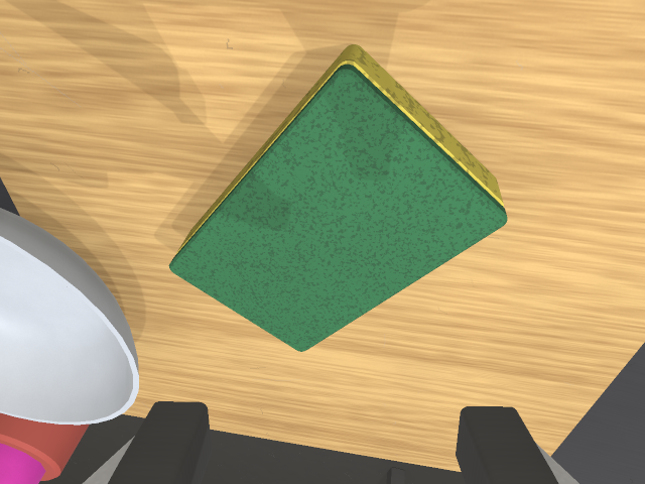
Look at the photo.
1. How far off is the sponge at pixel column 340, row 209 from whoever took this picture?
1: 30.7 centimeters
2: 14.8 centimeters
2
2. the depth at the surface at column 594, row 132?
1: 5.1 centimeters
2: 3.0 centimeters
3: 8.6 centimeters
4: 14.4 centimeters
4
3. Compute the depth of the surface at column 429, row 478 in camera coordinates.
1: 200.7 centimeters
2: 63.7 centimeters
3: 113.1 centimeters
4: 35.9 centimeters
1
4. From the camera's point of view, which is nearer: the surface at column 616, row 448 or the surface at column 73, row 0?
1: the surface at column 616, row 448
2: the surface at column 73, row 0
2
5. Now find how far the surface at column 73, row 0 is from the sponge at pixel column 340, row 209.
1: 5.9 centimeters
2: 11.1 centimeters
2
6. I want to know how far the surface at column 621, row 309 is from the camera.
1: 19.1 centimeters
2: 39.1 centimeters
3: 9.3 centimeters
1
